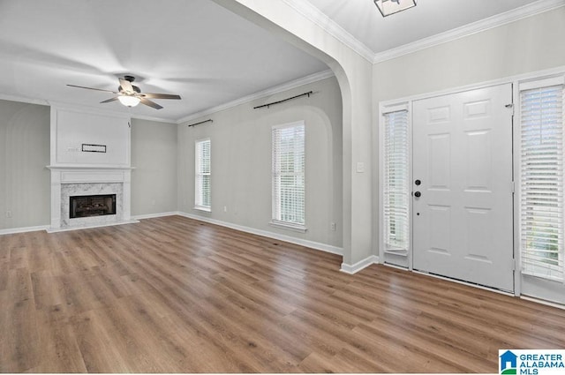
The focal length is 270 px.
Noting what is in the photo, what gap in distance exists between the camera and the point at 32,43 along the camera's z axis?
3.38m

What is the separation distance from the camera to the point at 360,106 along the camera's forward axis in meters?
3.58

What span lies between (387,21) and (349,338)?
314 centimetres

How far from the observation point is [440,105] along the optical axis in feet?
10.5

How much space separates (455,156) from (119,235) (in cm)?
610

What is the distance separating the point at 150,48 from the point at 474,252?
4.70 metres

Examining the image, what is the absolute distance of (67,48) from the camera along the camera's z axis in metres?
3.52

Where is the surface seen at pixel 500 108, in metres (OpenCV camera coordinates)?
(2.28, -0.82, 2.81)

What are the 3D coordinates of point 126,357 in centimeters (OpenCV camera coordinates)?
(-106, 116, 182)

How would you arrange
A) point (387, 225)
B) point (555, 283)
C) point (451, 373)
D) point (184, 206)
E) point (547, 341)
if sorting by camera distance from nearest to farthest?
point (451, 373)
point (547, 341)
point (555, 283)
point (387, 225)
point (184, 206)

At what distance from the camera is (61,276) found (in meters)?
3.31

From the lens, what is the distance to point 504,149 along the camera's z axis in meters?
2.79

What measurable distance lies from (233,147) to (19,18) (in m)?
3.77

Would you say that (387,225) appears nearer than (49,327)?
No

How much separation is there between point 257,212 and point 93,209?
14.6ft

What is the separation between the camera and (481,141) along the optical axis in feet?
9.64

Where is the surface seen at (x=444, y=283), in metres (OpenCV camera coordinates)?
(1.84, 1.10, 3.06)

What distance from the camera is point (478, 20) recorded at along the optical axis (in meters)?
2.86

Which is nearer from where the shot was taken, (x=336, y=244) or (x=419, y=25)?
(x=419, y=25)

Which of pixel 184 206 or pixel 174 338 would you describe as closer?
pixel 174 338

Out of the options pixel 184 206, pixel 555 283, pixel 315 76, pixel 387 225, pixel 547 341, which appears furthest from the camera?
pixel 184 206

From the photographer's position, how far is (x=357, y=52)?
11.3ft

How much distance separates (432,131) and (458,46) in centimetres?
98
